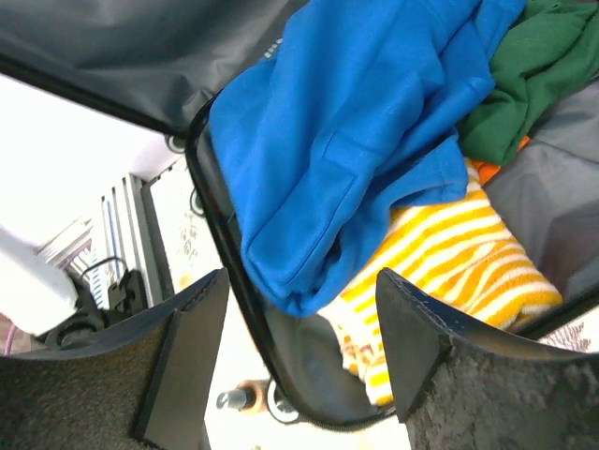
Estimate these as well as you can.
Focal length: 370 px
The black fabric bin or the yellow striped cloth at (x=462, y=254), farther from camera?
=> the black fabric bin
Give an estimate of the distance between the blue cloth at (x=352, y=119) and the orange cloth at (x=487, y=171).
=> approx. 146 millimetres
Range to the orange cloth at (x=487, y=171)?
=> approx. 329 millimetres
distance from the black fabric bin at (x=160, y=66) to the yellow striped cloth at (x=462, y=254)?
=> approx. 430 millimetres
